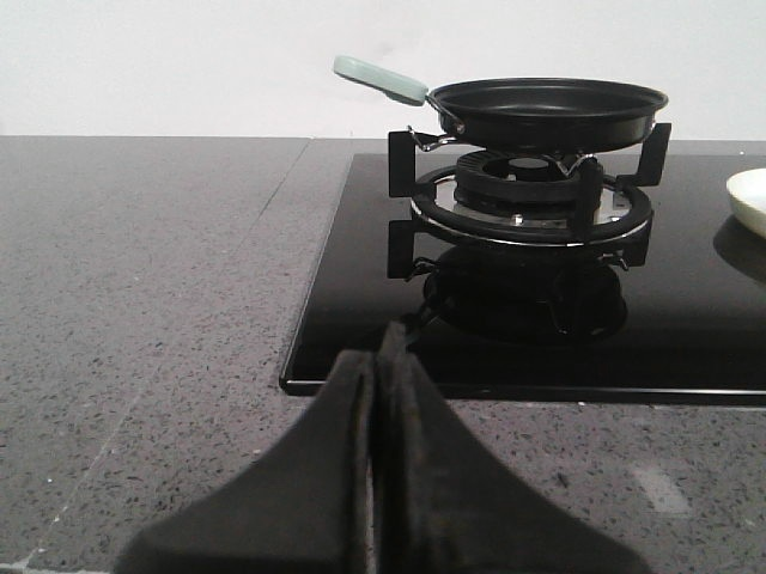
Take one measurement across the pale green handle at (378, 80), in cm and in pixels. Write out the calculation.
Actual span ≈ 6.1 cm
Edge pixels: (334, 64), (425, 97)
Apparent span = sqrt((425 - 334)^2 + (97 - 64)^2) = 97 px
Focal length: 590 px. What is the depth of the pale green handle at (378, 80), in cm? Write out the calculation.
Distance from the camera = focal length * actual span / apparent span = 590 * 6.1 / 97 = 37.1 cm
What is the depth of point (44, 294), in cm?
33.9
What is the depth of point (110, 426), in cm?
23.3
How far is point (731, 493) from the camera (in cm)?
20.2
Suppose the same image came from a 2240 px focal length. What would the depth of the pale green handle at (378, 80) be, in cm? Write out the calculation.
Distance from the camera = focal length * actual span / apparent span = 2240 * 6.1 / 97 = 140.9 cm
